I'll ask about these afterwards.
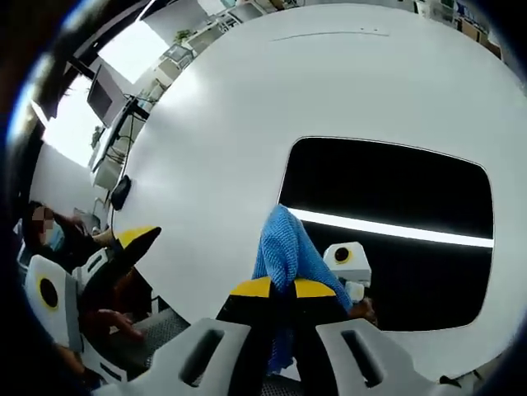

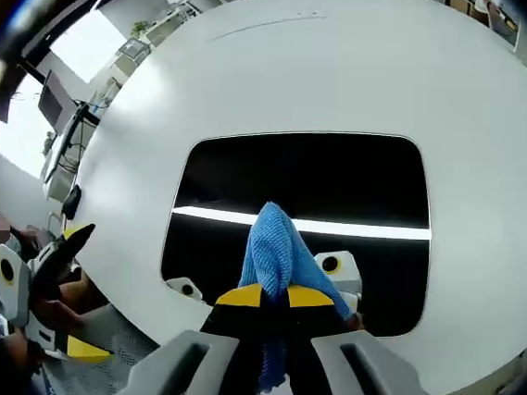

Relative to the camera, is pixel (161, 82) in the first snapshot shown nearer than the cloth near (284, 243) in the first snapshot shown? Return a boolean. false
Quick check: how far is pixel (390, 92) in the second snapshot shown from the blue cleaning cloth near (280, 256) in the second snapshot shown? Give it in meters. ~0.205 meters
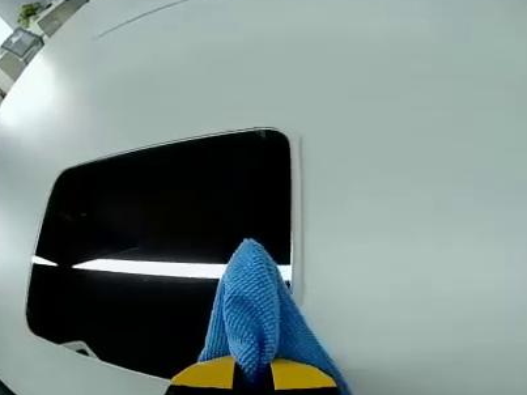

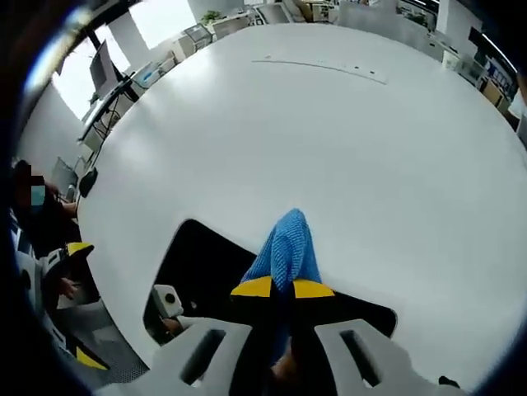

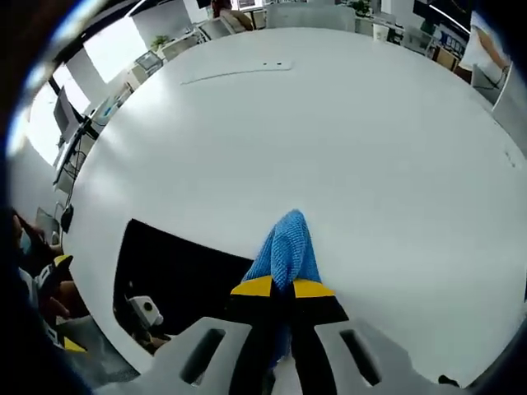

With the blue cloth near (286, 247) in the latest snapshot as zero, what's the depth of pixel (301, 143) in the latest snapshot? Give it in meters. ~0.088 meters
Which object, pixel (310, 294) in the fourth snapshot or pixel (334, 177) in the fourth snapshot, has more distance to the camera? pixel (334, 177) in the fourth snapshot
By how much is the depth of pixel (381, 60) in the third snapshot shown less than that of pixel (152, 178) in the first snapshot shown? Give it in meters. 0.079 meters
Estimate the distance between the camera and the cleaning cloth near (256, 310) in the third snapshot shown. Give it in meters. ~0.097 meters
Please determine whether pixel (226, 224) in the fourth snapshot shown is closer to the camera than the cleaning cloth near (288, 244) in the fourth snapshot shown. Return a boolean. false
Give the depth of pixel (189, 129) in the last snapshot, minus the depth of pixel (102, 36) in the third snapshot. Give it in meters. -0.150 meters
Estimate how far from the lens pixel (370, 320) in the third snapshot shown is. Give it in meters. ~0.121 meters
